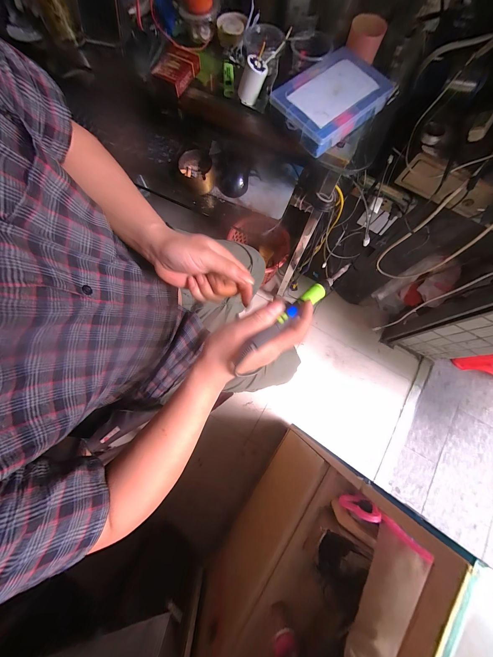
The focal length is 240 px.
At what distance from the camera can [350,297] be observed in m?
1.164

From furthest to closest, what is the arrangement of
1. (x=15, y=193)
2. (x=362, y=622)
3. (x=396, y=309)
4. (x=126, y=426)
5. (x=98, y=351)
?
1. (x=396, y=309)
2. (x=126, y=426)
3. (x=362, y=622)
4. (x=98, y=351)
5. (x=15, y=193)

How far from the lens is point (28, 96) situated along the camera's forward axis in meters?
0.251

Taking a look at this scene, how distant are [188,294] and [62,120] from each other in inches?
13.08

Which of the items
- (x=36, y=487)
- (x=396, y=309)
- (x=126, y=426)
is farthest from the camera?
(x=396, y=309)

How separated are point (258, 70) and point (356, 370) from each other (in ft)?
3.742

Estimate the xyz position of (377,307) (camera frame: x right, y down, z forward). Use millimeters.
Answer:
(665, -107, 1210)

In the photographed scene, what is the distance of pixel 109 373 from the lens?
346mm

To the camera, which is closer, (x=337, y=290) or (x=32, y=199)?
(x=32, y=199)

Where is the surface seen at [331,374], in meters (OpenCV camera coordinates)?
(0.420, 0.228, 1.173)

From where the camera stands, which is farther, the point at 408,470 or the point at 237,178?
the point at 408,470

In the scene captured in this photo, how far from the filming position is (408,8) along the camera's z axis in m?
0.502

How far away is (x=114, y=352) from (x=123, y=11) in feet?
2.212

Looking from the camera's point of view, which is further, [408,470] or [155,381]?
[408,470]

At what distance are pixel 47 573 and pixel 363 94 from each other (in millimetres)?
799

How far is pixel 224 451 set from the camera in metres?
1.109

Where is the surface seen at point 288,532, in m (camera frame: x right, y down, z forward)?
(0.108, 0.523, 0.611)

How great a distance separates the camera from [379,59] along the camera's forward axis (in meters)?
0.484

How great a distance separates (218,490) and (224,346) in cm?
101.6

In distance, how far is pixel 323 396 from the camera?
1153mm

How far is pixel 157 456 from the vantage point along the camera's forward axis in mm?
305

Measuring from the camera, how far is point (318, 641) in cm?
44.5

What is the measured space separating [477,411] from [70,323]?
185.1cm
